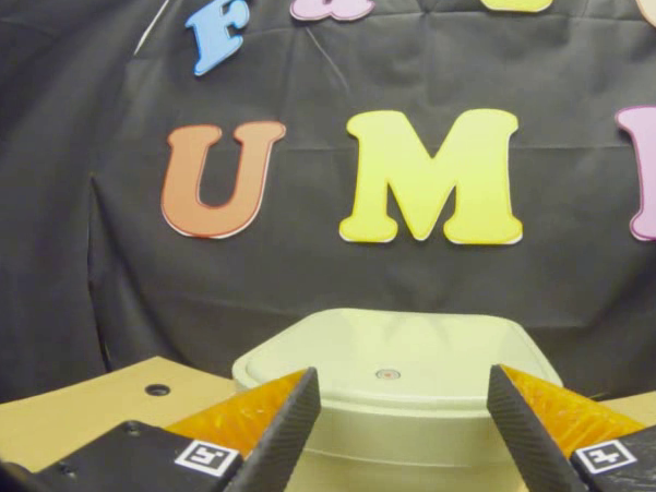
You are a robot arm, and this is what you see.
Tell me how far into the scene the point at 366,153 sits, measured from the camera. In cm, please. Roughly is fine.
69
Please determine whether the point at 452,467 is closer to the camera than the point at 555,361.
Yep.
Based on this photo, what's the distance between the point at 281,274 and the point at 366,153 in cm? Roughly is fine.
33
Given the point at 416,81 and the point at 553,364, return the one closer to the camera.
point at 553,364
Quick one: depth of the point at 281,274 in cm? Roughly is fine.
72
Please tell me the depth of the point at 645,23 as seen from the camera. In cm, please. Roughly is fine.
36
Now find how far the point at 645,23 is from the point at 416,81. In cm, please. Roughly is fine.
61
